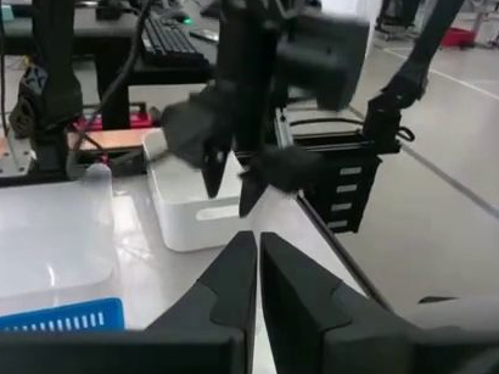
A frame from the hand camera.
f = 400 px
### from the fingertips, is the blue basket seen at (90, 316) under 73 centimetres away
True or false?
true

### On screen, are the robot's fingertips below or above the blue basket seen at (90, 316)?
above

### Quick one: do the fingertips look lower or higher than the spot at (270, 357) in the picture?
higher

